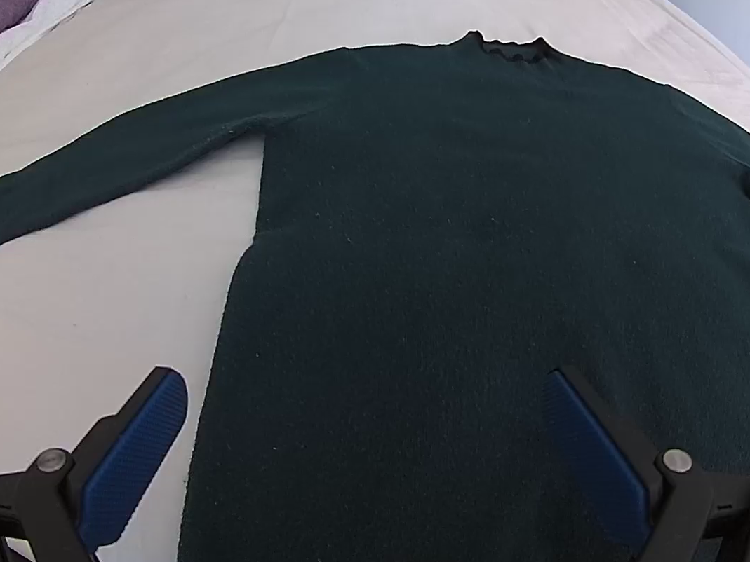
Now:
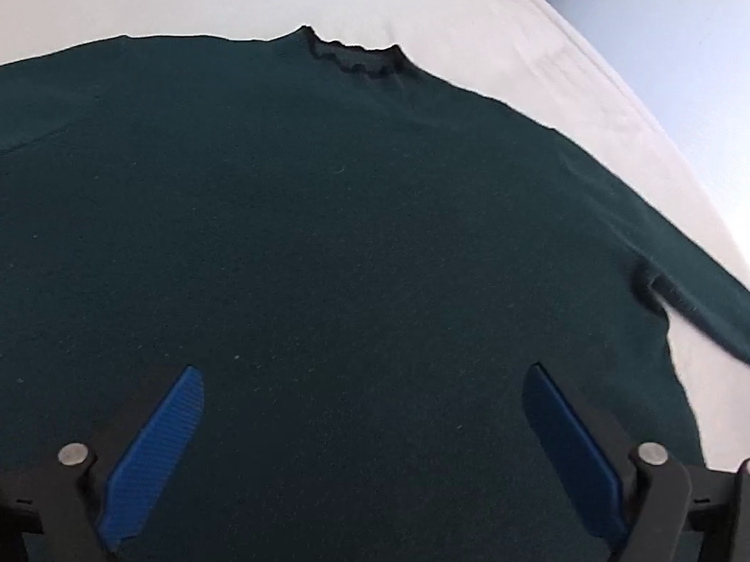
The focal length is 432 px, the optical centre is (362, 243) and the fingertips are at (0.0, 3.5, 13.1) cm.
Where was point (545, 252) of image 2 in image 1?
[673, 165]
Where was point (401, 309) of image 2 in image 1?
[584, 198]
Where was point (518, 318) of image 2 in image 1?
[661, 203]
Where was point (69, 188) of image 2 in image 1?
[352, 139]
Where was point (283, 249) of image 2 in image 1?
[502, 168]
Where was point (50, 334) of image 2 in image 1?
[365, 219]
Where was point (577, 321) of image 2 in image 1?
[702, 206]
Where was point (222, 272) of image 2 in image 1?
[468, 181]
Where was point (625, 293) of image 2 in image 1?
[736, 191]
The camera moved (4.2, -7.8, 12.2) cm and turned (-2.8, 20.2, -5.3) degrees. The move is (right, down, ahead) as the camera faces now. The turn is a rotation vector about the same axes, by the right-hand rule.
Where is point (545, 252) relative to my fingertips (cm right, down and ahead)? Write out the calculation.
Same point in image 1: (673, 165)
Lens distortion: too large to triangulate
Estimated depth ≈ 28.5 cm
Right of the camera ≈ 12.9 cm
Down from the camera ≈ 0.6 cm
From the fingertips = (right, down, depth) - fingertips = (12.9, 0.6, 28.5) - (0.0, 3.5, 13.1) = (12.9, -2.9, 15.4) cm
Between the fingers? no
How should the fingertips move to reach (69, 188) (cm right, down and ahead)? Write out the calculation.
Same point in image 1: (352, 139)
Lens distortion: too large to triangulate
Estimated depth ≈ 19.4 cm
Right of the camera ≈ -15.9 cm
Down from the camera ≈ -3.0 cm
From the fingertips = (right, down, depth) - fingertips = (-15.9, -3.0, 19.4) - (0.0, 3.5, 13.1) = (-15.9, -6.5, 6.3) cm
Between the fingers? no
